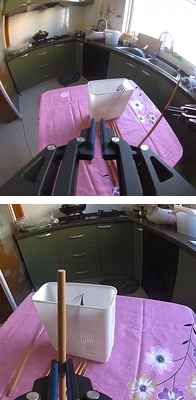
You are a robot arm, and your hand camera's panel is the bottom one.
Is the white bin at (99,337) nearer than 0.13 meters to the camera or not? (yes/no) No.
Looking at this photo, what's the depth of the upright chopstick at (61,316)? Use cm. 10.6
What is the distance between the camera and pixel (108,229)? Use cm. 158.7
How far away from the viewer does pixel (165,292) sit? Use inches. 46.3
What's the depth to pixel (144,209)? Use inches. 65.5
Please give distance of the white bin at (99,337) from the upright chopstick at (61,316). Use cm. 17.5
